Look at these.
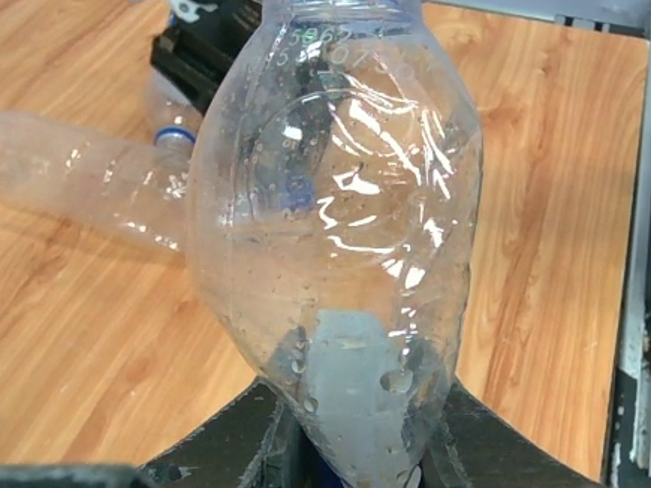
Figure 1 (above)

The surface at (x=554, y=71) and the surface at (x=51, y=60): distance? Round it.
Roughly 18 inches
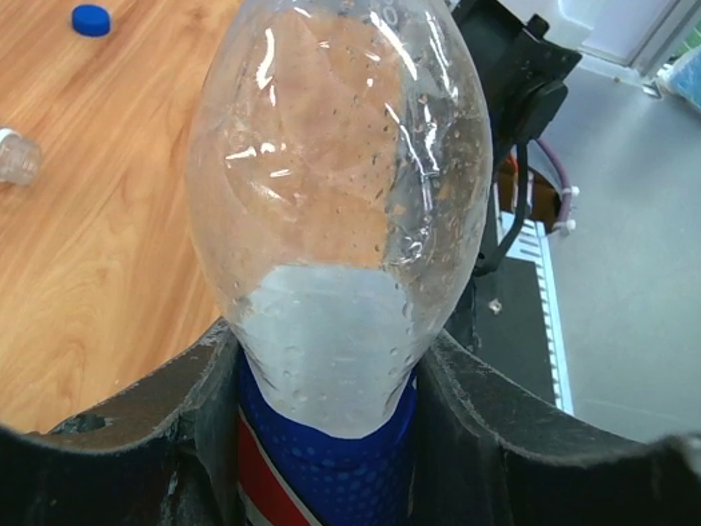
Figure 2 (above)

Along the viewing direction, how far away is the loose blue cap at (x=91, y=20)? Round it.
Roughly 18 inches
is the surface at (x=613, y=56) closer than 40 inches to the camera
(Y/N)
Y
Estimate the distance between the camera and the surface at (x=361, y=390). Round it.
Roughly 4 inches
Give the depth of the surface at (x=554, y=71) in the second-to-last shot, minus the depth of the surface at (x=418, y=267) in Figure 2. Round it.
19 inches
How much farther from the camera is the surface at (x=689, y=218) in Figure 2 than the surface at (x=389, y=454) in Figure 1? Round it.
18 inches
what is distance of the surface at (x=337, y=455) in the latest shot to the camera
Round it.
Roughly 4 inches
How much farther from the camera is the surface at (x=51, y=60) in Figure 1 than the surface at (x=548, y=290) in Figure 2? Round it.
7 inches
